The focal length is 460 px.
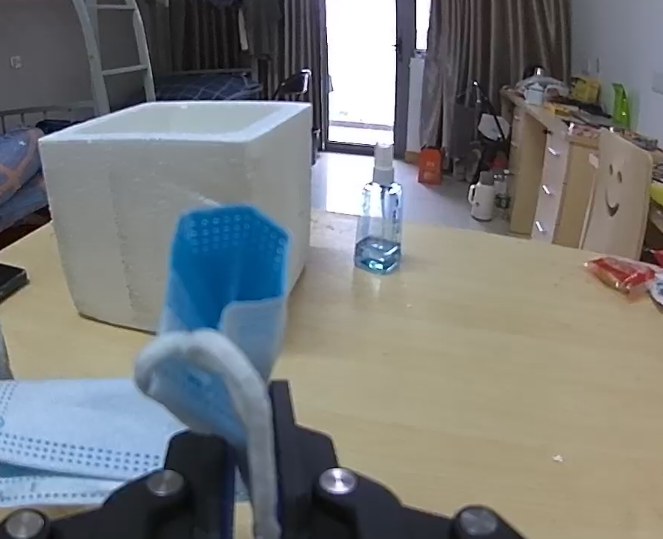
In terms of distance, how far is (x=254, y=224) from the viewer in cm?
7.9

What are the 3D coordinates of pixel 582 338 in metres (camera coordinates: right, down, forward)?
(0.232, 0.060, 0.372)

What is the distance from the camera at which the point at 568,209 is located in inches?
61.04

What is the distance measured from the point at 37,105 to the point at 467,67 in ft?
10.06

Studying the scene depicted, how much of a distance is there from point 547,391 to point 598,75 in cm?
288.8

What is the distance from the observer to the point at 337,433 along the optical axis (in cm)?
27.2

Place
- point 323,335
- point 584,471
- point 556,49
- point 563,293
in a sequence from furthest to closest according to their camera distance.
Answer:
point 556,49
point 563,293
point 323,335
point 584,471

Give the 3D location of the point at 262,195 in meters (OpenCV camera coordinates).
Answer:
(-0.044, -0.048, 0.292)

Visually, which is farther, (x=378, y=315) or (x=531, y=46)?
(x=531, y=46)

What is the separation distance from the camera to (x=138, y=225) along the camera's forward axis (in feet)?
0.98

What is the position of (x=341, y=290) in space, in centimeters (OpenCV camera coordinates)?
(0.9, 1.9, 42.5)

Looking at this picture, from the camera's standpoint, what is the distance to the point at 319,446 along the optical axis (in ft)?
0.30

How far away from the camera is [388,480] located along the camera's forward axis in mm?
241

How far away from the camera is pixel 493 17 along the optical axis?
2962 millimetres

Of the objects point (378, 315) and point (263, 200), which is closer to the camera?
point (263, 200)

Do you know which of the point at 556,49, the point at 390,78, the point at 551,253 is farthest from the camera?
the point at 390,78

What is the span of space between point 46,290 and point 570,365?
48.7 cm

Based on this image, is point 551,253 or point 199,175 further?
point 551,253

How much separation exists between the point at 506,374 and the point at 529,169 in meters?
2.31

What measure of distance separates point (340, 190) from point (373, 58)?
4.463 feet

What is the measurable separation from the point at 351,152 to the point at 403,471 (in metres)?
3.76

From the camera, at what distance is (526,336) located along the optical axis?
0.37 m

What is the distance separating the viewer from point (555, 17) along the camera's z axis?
2.81m
